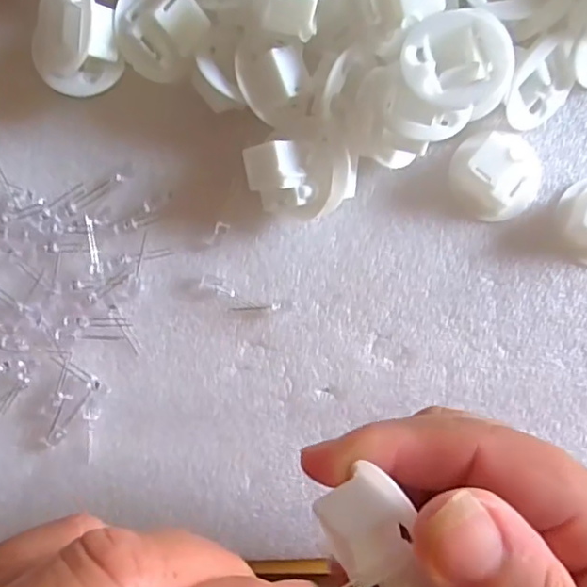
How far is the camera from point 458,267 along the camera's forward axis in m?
0.23

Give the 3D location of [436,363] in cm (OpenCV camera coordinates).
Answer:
(5.4, 2.6, 22.2)

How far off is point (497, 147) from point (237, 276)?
0.10 m

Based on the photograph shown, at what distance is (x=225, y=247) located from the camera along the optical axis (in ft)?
0.75

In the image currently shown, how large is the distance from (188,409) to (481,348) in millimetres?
112

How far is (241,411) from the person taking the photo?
8.76 inches

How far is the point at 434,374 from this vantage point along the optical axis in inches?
8.73

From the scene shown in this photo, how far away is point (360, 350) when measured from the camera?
0.22 metres

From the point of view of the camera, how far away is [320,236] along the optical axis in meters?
0.23

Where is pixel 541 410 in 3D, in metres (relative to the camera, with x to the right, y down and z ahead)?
(0.093, 0.044, 0.220)

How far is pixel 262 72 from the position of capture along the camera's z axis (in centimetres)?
21.4

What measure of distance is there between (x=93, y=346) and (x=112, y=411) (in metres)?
0.03

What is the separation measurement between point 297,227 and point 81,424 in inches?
4.33

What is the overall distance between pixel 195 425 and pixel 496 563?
0.14 metres

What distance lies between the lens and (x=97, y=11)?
0.21 m

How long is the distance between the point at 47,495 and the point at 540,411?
0.19 metres

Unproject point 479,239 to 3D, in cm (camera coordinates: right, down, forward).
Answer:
(7.0, -2.0, 22.6)

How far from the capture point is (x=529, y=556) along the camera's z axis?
10.9 cm
